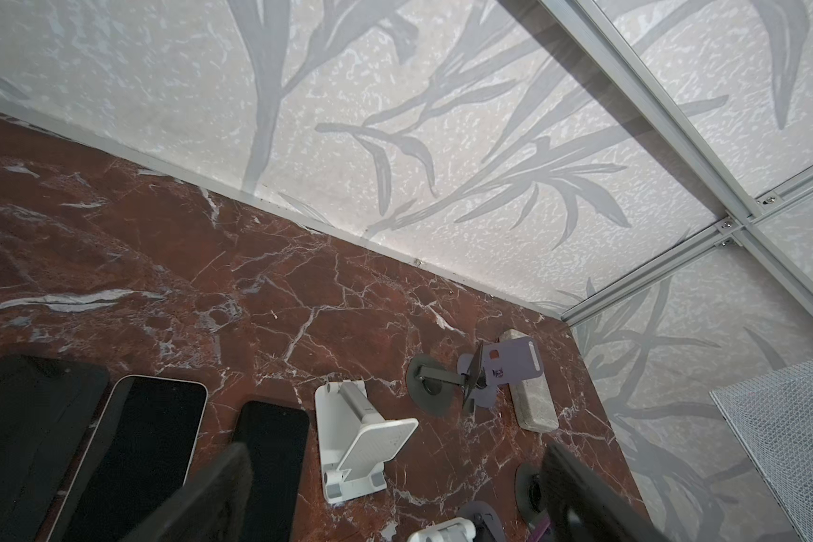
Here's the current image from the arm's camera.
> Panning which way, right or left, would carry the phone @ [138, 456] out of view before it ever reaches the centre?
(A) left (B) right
(B)
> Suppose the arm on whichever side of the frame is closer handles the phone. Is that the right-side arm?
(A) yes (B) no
(B)
